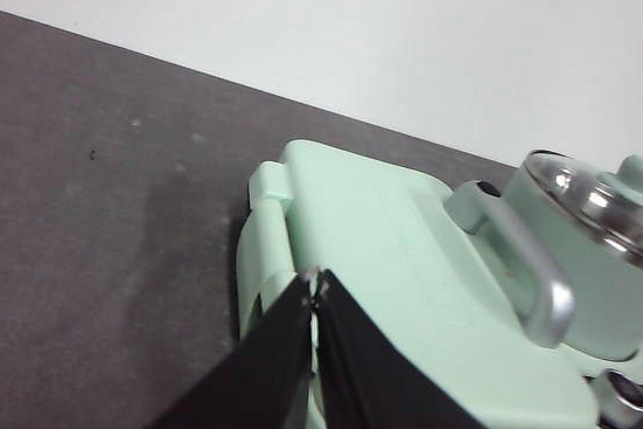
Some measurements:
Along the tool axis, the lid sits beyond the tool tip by 27 centimeters.
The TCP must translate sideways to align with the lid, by 23 centimeters right.
